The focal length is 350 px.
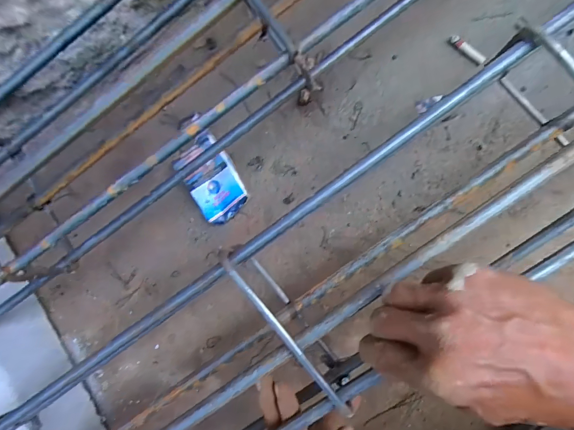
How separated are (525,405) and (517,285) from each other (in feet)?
0.182

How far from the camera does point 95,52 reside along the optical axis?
37.1 cm

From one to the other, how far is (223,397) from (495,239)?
0.967 feet

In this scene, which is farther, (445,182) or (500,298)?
(445,182)

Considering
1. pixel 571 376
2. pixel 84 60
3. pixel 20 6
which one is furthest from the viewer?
pixel 84 60

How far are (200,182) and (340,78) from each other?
0.624ft

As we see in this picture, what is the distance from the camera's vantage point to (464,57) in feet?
1.179

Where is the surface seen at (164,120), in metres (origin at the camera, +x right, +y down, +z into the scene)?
(-0.144, -0.112, 0.414)

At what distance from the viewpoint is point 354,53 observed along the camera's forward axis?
1.233 feet

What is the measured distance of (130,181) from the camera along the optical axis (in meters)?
0.251

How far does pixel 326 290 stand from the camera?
0.286 meters

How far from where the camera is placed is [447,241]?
0.746 ft

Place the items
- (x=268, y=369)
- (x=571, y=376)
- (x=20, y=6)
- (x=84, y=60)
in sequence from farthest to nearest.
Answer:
(x=84, y=60) → (x=20, y=6) → (x=268, y=369) → (x=571, y=376)

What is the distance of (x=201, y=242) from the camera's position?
1.318ft

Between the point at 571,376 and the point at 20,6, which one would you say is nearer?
the point at 571,376

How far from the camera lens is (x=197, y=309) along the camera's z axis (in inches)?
15.86

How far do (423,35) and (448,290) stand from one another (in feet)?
0.984

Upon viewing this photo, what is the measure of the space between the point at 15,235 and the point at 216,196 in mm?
252

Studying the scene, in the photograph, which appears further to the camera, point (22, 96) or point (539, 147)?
point (22, 96)

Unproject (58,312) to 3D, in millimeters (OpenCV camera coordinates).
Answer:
(-285, 122, 438)

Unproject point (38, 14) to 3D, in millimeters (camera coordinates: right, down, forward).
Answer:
(-230, -186, 325)

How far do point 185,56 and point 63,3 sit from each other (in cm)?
12.2

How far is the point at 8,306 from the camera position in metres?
0.369
